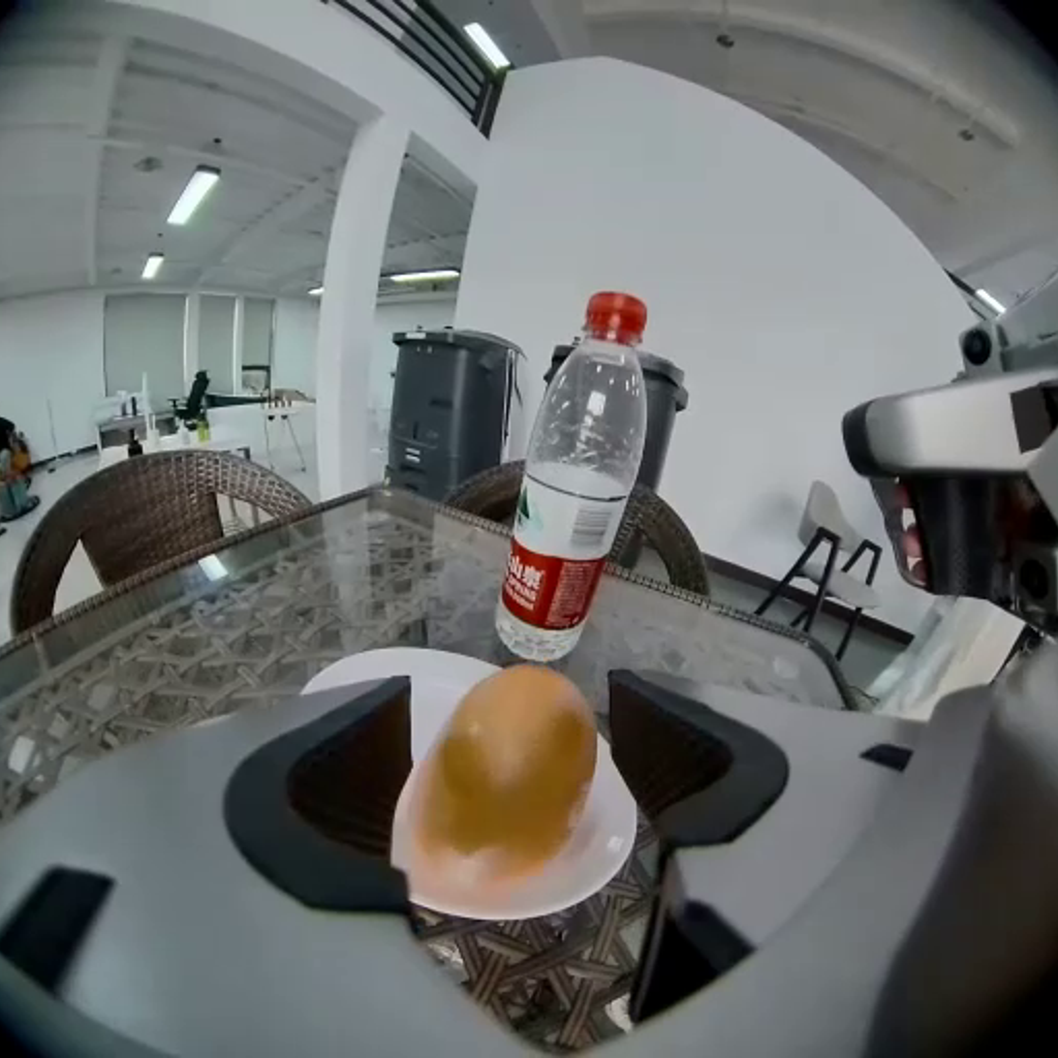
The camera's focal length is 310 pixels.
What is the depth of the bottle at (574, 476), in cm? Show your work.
True span: about 6.0 cm
Edges: (526, 466), (633, 489)
Span in pixels = sqrt((633 - 526)^2 + (489 - 466)^2) = 109 px
Distance from the camera = focal length * true span / span in pixels = 310 * 6.0 / 109 = 17.1 cm
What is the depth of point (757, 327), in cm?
127.8
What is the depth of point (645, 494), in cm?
63.6
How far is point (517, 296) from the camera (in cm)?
176.1
